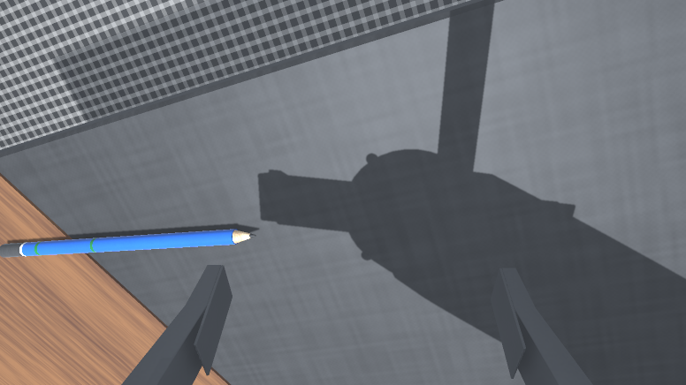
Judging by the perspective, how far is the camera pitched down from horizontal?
About 61°
